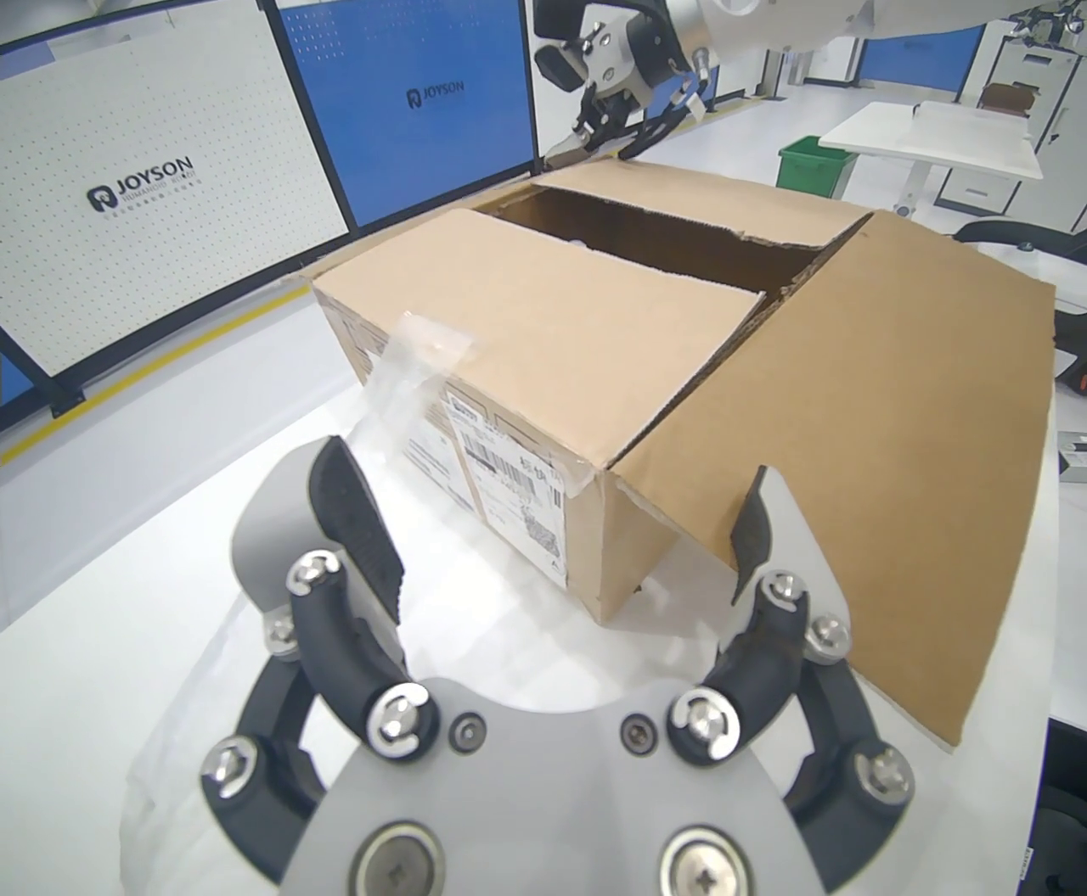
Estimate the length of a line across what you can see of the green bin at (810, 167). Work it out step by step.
Actual span ≈ 27.5 cm
Edge pixels: (780, 158), (850, 173)
Span in pixels = √((850 − 780)² + (173 − 158)²) = 72 px
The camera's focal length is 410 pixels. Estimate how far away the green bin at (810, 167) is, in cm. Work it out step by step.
Distance from the camera = focal length × actual span / span in pixels = 410 × 27.5 / 72 = 156.6 cm
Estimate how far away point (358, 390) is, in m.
0.427
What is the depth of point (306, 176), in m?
1.898
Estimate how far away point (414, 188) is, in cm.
232.5
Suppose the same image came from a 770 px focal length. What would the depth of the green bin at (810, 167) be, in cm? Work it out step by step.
Distance from the camera = focal length × actual span / span in pixels = 770 × 27.5 / 72 = 294.1 cm
